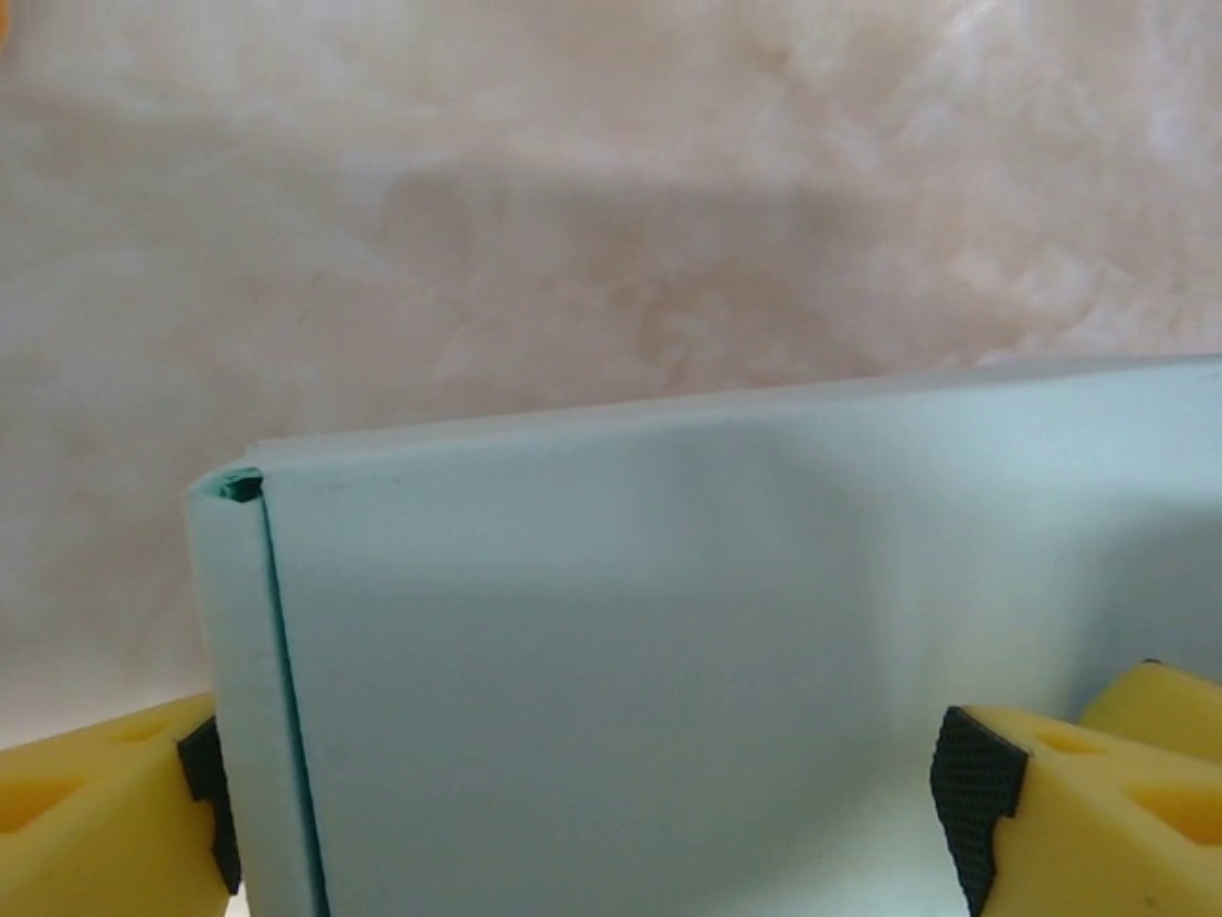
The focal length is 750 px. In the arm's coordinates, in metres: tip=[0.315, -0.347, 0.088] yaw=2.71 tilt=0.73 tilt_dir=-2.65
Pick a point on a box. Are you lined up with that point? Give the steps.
Box: pixel (608, 660)
Where the gripper would land if lowered straight down: (604, 739)
Gap right in the image ≈ -0.006 m
Gap up in the image ≈ 0.010 m
Image right, in the arm's axes = (cos(yaw), sin(yaw)) = (cos(2.71), sin(2.71)) = (-0.908, 0.418)
Image up, in the arm's axes = (-sin(yaw), cos(yaw)) = (-0.418, -0.908)
Move = gap right · image right + gap up · image up = -0.006 · (-0.908, 0.418) + 0.010 · (-0.418, -0.908) = (0.001, -0.012) m
Goal = tip + move = (0.315, -0.347) + (0.001, -0.012) = (0.316, -0.359) m
Distance to move = √(0.001² + (-0.012)²) = 0.012 m
Lined up (within 0.02 m)? 0.012 < 0.02, so yes
